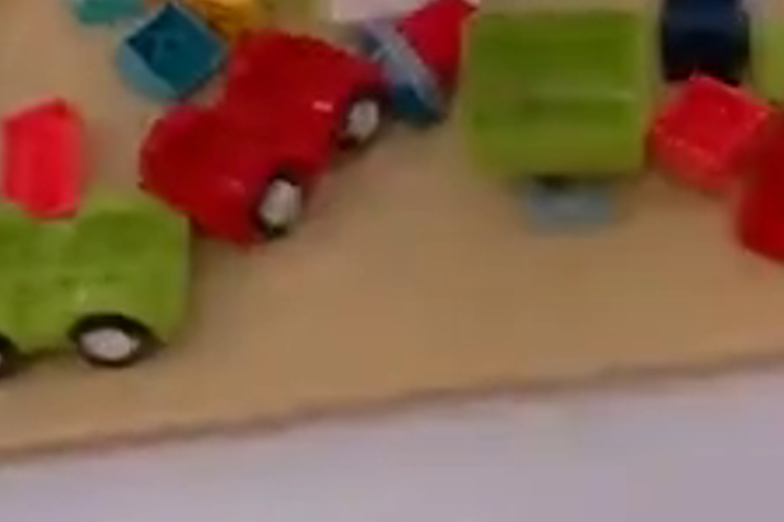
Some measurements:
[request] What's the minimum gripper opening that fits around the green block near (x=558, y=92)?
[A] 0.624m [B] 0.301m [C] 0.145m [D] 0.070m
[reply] [D] 0.070m
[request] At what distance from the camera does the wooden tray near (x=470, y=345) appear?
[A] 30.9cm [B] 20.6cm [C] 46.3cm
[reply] [C] 46.3cm
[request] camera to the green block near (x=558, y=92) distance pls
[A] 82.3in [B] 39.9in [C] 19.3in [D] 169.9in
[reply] [C] 19.3in
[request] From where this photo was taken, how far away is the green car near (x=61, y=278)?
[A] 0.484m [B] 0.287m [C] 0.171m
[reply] [A] 0.484m
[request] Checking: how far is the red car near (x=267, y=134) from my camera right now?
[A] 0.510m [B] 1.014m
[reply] [A] 0.510m
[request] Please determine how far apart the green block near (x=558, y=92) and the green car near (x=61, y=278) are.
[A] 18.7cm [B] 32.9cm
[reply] [A] 18.7cm
